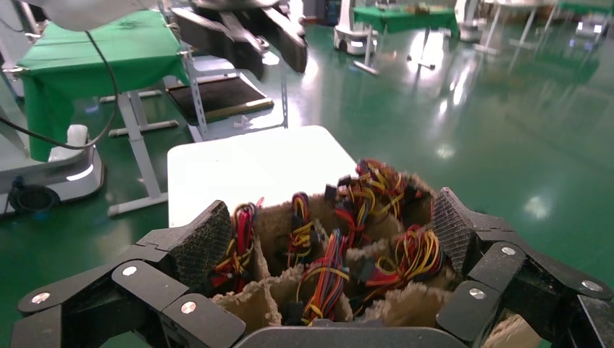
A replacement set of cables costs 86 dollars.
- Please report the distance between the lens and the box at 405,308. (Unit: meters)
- I'd estimate 0.38 metres.
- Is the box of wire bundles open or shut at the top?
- The box is open at the top.
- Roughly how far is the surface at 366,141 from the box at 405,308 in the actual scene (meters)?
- It's about 2.18 metres.
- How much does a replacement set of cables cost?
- 86 dollars
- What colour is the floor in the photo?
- The floor is green.
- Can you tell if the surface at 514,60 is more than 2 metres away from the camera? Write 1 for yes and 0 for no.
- 1
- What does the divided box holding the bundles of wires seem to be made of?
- Brown cardboard
